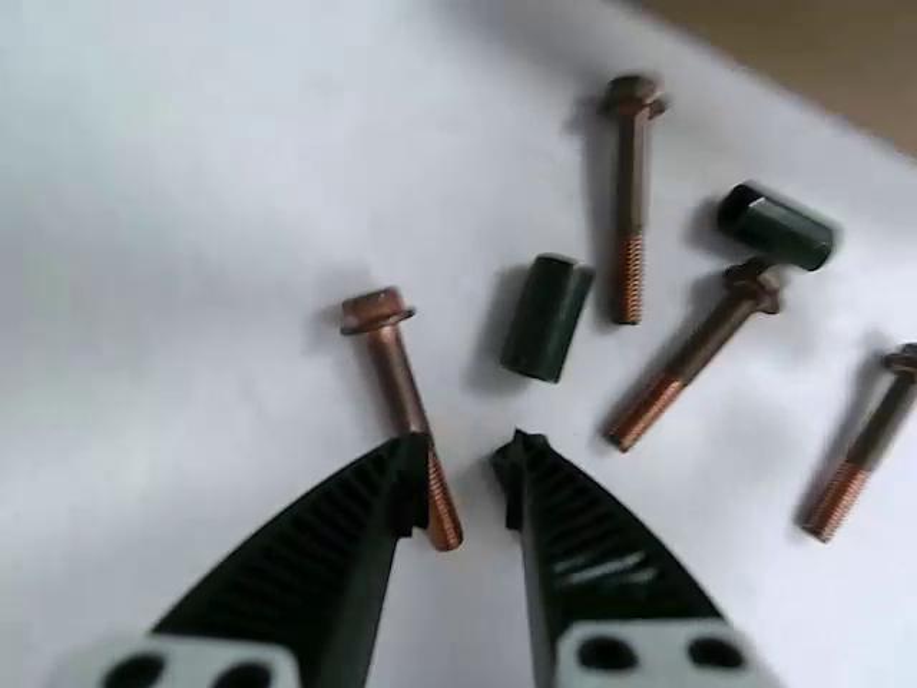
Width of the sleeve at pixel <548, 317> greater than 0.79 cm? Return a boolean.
True
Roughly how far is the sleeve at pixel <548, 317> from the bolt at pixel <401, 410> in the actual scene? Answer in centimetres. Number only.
4.7
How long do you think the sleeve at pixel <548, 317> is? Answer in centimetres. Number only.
3.5
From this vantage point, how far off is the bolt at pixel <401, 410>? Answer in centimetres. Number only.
17.3
